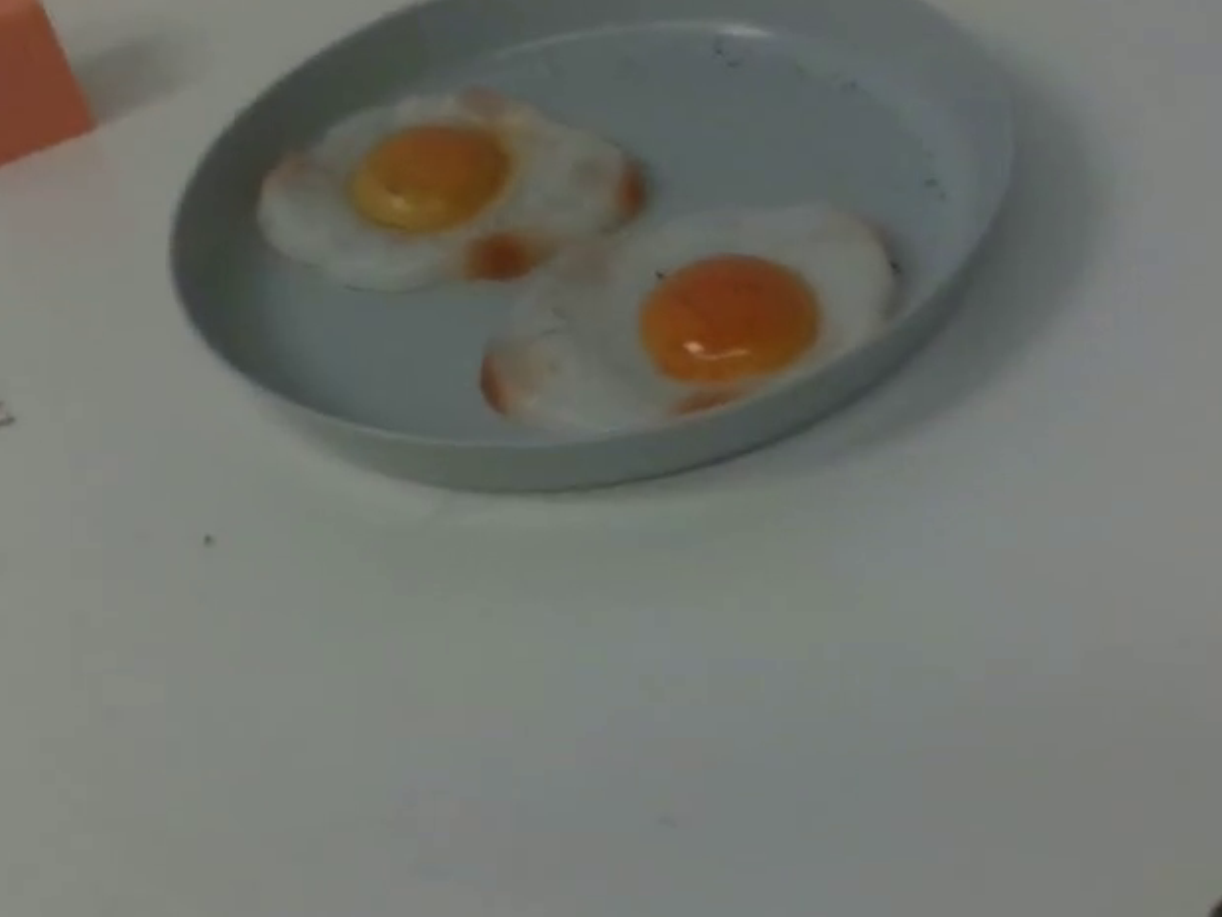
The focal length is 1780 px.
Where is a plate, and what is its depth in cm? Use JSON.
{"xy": [781, 83], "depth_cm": 43.4}
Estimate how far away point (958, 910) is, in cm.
27.3
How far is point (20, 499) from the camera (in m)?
0.376
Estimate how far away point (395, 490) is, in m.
0.361
